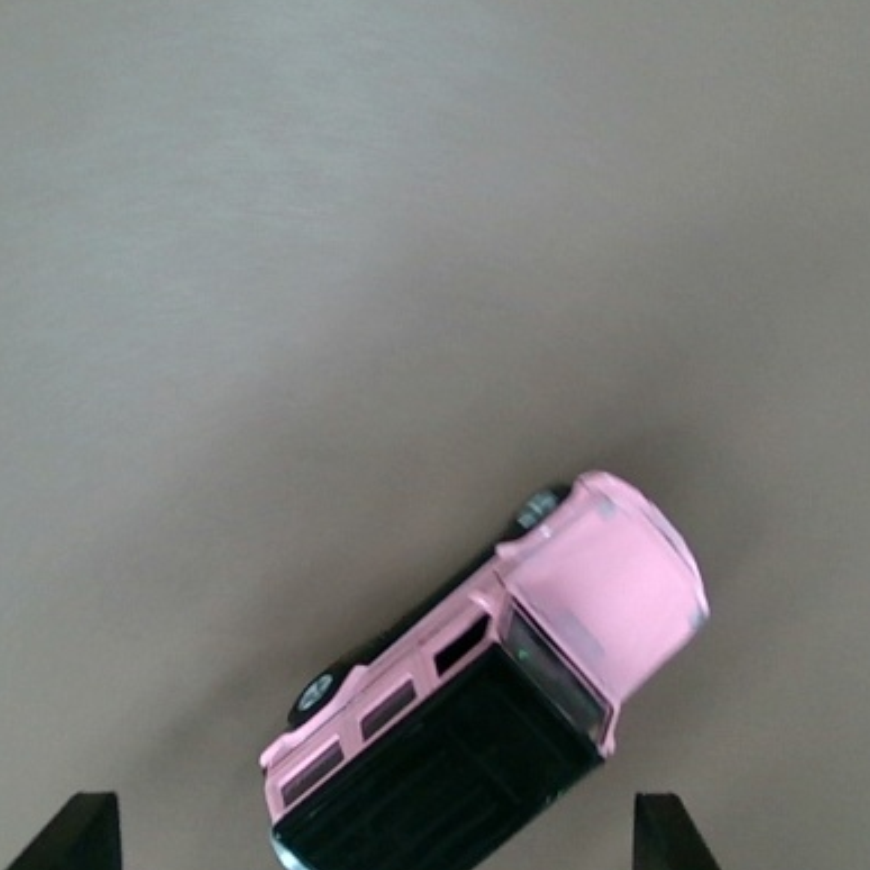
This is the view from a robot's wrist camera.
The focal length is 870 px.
Please say distance from gripper finger tip until the pink jeep toy at (x=484, y=709). Round it.

Close to 5 cm.

